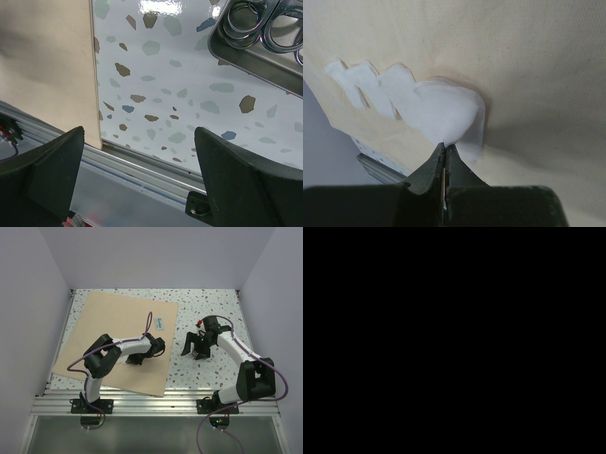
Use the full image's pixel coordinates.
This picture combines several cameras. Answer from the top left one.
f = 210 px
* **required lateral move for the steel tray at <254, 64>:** right
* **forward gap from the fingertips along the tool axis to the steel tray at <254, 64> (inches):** 1.4
